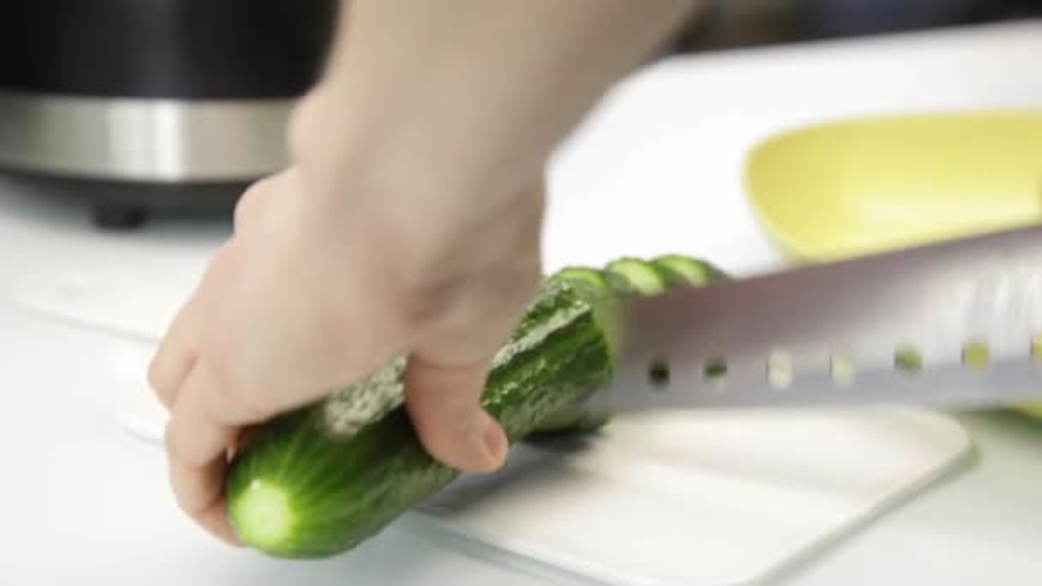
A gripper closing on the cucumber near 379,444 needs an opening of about 4.0 cm.
